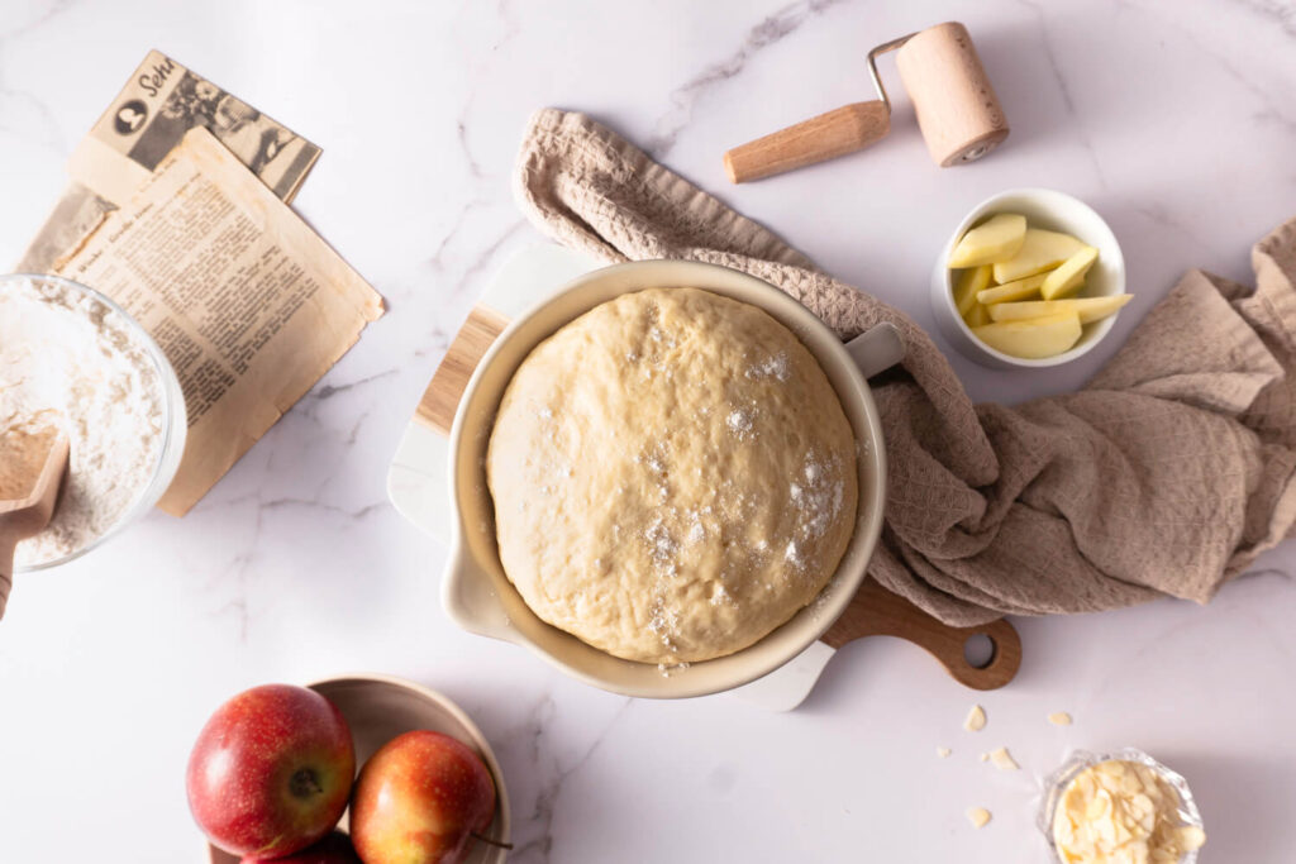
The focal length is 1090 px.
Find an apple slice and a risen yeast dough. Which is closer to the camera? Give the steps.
Apple slice: at (1059, 308), depth ≈ 62.3 cm
Risen yeast dough: at (671, 477), depth ≈ 48.4 cm
Compare the depths: 48.4 < 62.3
Closer: risen yeast dough
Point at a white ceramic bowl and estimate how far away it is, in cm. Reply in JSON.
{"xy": [477, 521], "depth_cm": 51.7}
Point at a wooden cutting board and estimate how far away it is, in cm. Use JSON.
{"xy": [776, 686], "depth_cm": 64.4}
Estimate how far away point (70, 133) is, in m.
0.68
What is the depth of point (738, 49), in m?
0.68
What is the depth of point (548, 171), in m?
0.65
